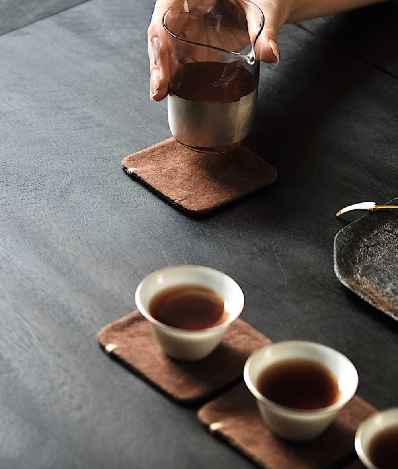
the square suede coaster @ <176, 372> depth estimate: 0.642 m
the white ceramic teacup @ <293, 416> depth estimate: 0.579 m
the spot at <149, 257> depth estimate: 0.732 m
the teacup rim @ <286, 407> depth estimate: 0.595 m
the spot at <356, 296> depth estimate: 0.710 m
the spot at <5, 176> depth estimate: 0.809 m
